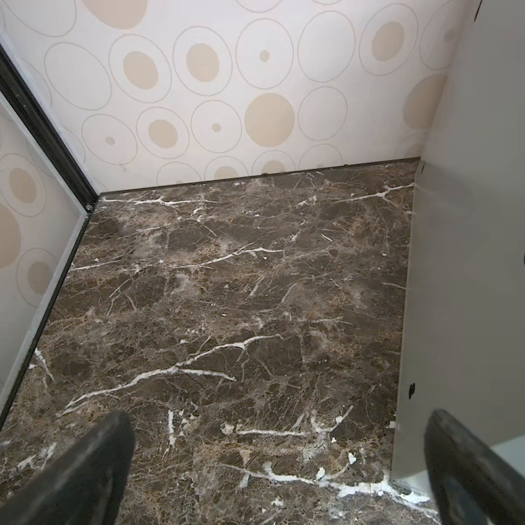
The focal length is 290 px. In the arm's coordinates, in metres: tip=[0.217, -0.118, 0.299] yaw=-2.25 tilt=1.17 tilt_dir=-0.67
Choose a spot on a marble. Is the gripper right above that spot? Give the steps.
Marble: at (225, 323)
Going straight down, the gripper lands at: (283, 502)
Offset right in the picture ≈ -0.083 m
Offset up in the picture ≈ 0.206 m
Picture right, in the arm's axes = (cos(yaw), sin(yaw)) = (cos(-2.25), sin(-2.25)) = (-0.628, -0.778)
Picture up, in the arm's axes = (-sin(yaw), cos(yaw)) = (0.778, -0.628)
Move = offset right * picture right + offset up * picture up = -0.083 * (-0.628, -0.778) + 0.206 * (0.778, -0.628) = (0.212, -0.065) m
Target = tip + move = (0.217, -0.118) + (0.212, -0.065) = (0.429, -0.183) m
Distance to move = sqrt(0.212^2 + (-0.065)^2) = 0.222 m
Lined up (within 0.02 m)? 0.222 >= 0.02, so no
